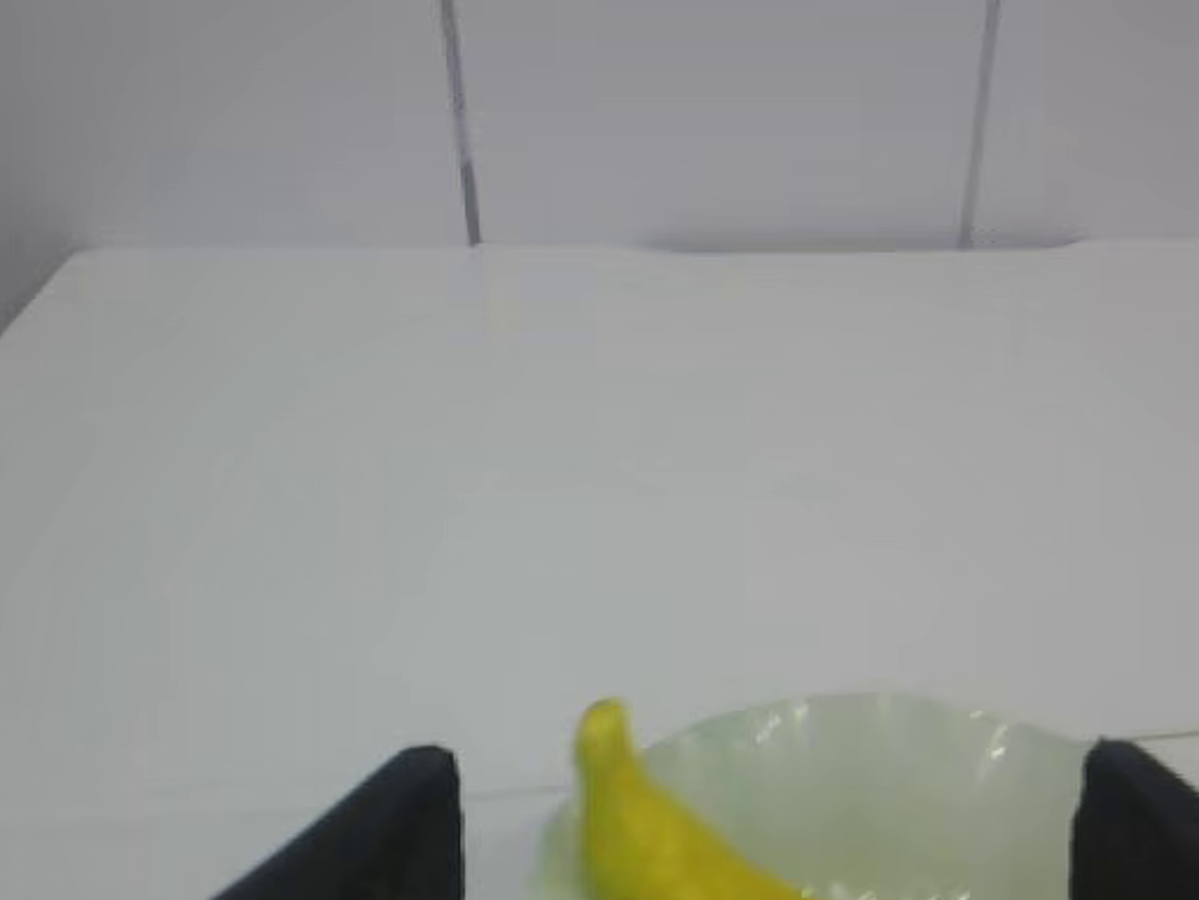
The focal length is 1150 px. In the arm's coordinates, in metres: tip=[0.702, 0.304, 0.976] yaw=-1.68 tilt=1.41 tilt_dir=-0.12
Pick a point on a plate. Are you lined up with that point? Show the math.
Plate: at (910, 807)
Going straight down, the gripper lands: below the picture
Gap right in the picture: about 0.065 m
Gap up in the picture: about 0.188 m
Picture right, in the arm's axes = (cos(yaw), sin(yaw)) = (cos(-1.68), sin(-1.68)) = (-0.109, -0.994)
Picture up, in the arm's axes = (-sin(yaw), cos(yaw)) = (0.994, -0.109)
Move = gap right * picture right + gap up * picture up = 0.065 * (-0.109, -0.994) + 0.188 * (0.994, -0.109) = (0.180, -0.085) m
Goal = tip + move = (0.702, 0.304) + (0.180, -0.085) = (0.882, 0.219) m
Length of the move = sqrt(0.180^2 + (-0.085)^2) = 0.199 m
Lined up (within 0.02 m)? 0.199 >= 0.02, so no
